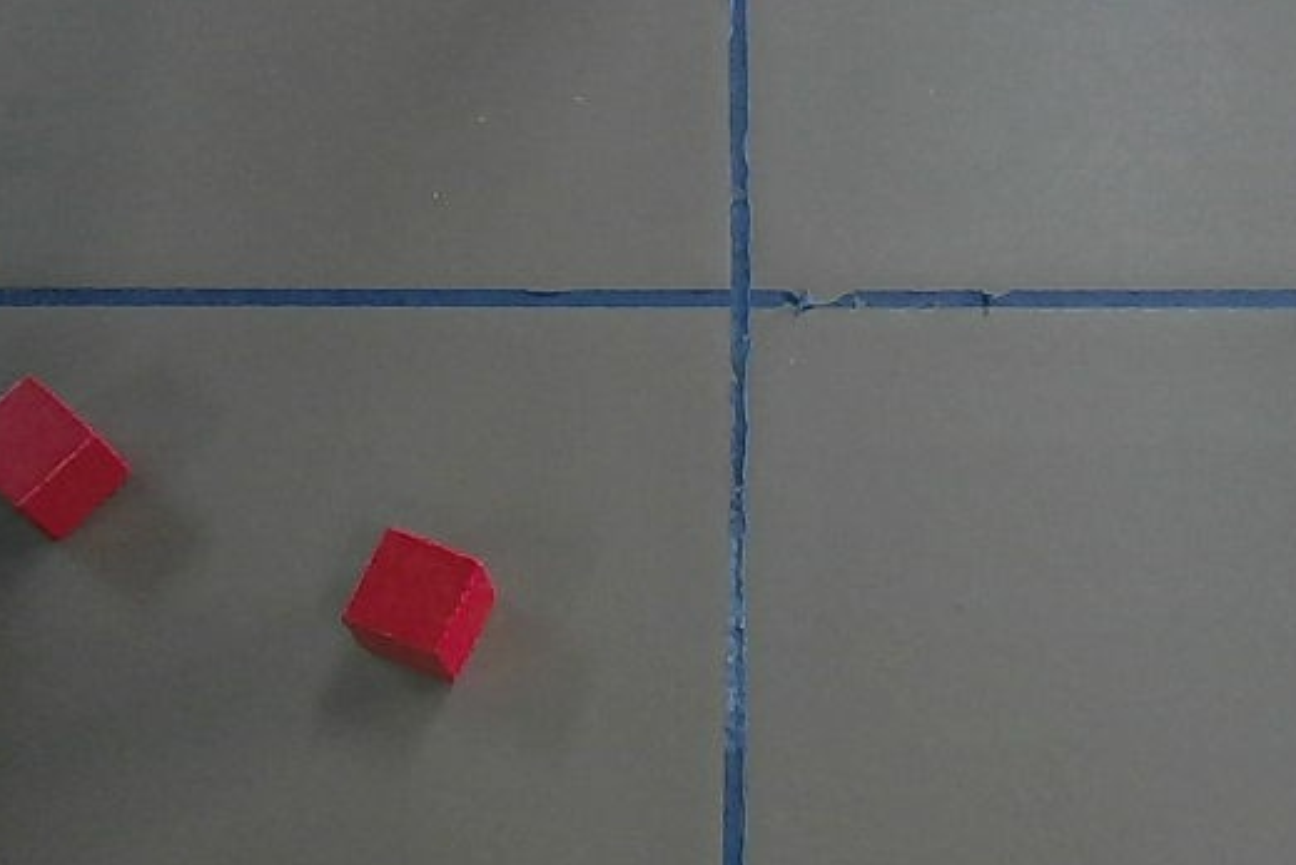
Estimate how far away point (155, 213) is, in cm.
91.5
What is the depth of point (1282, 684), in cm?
82.6
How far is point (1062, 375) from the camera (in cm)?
88.7
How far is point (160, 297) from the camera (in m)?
0.896
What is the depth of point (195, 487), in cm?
86.1
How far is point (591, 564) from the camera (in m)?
0.851
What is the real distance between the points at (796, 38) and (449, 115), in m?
0.193
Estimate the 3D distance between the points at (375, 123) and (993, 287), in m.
0.342
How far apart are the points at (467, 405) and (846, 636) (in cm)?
22.6
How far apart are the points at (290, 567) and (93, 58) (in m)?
0.319
